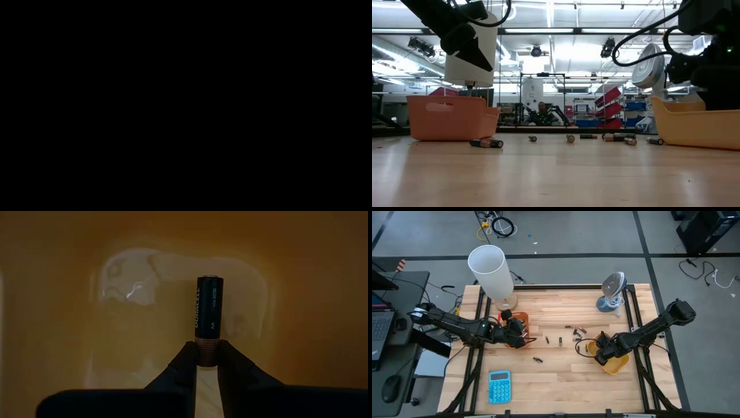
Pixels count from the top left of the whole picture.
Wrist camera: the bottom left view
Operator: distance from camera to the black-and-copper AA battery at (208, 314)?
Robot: ~0.10 m
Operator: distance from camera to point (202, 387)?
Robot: ~0.12 m
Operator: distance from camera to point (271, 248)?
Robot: ~0.12 m
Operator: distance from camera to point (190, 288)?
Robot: ~0.12 m
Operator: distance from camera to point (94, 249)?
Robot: ~0.12 m
